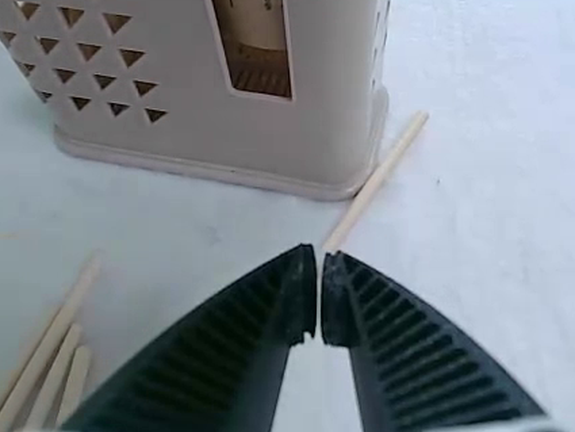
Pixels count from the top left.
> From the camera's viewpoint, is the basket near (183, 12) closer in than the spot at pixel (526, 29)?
Yes.
